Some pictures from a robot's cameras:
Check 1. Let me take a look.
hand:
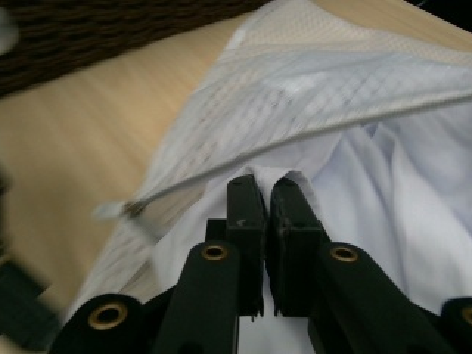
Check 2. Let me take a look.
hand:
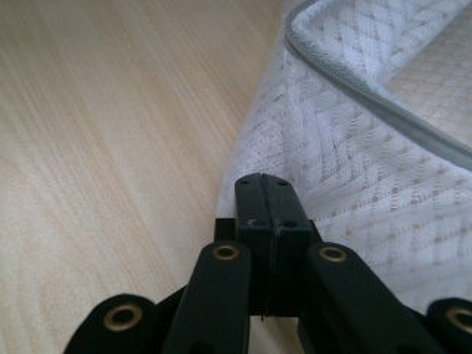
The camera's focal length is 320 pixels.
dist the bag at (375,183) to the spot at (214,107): 67 mm
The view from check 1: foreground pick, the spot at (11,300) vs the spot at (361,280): the spot at (361,280)
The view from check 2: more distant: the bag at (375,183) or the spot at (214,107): the spot at (214,107)
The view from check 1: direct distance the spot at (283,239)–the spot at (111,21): 244 mm
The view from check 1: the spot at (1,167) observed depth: 198 mm
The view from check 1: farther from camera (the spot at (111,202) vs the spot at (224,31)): the spot at (224,31)
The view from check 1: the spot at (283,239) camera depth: 74 mm
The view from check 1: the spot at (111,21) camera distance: 246 mm
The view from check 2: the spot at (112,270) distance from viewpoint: 105 mm
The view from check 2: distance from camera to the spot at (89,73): 131 mm
